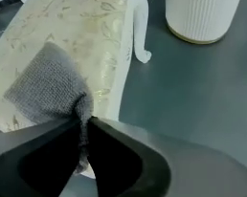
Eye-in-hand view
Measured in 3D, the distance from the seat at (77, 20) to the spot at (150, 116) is 17.5 inches.
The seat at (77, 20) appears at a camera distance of 6.1 inches.
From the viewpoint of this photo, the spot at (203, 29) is 18.9 inches away.
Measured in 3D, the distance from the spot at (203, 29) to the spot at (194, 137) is 14.6 inches.
